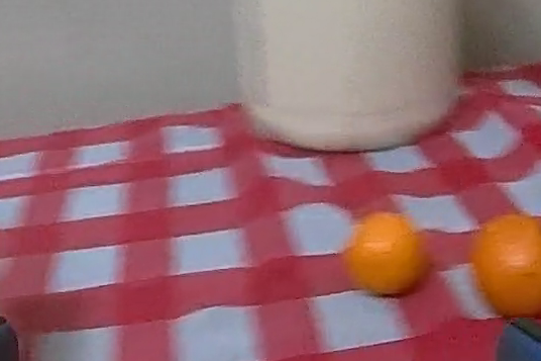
(1) To correct an aim that landed on the smaller mandarin at pixel (x=387, y=258) when the big orange at pixel (x=515, y=254) was the target, which way in the image should it move, right or left?
Solution: Right
(2) After turning the printed photo 360 degrees, which side of the smaller mandarin at pixel (x=387, y=258) is the big orange at pixel (x=515, y=254) on, right or left?
Solution: Right
